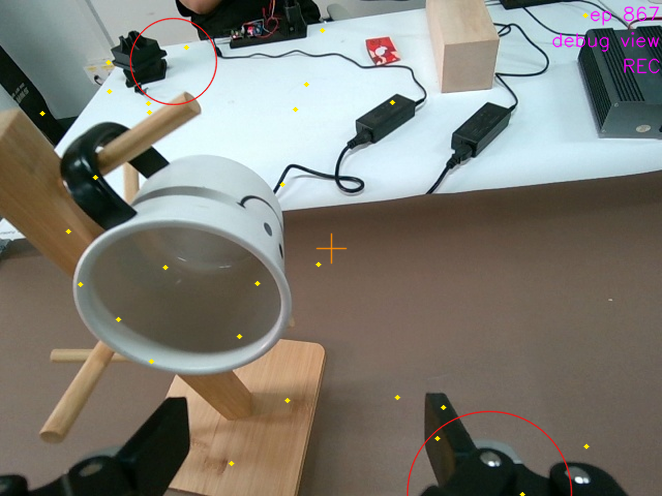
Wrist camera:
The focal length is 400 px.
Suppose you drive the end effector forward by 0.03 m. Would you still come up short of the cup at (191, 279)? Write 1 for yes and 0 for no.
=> 1
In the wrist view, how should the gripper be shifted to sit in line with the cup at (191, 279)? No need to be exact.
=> The horizontal and vertical correction to target the cup at (191, 279) is 0.07 m to the left and 0.04 m up.
